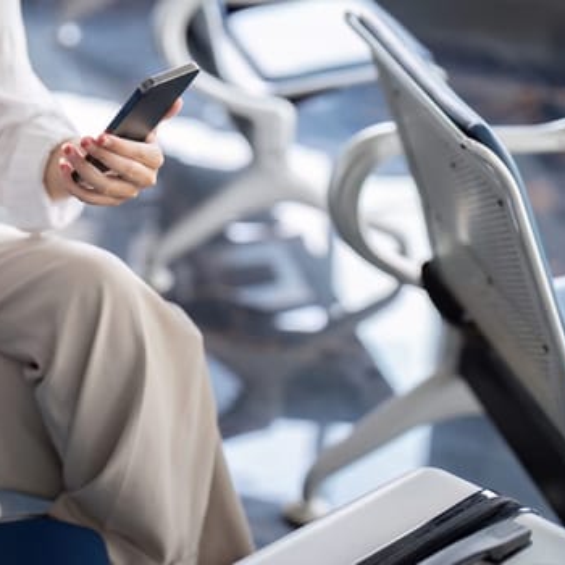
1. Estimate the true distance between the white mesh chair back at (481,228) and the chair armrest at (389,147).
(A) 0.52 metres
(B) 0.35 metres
B
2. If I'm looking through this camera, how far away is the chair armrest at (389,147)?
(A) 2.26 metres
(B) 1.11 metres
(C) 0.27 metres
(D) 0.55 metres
A
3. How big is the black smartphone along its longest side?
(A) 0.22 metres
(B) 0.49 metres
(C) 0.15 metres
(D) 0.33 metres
C
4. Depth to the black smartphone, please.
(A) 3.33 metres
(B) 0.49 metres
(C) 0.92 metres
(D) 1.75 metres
D
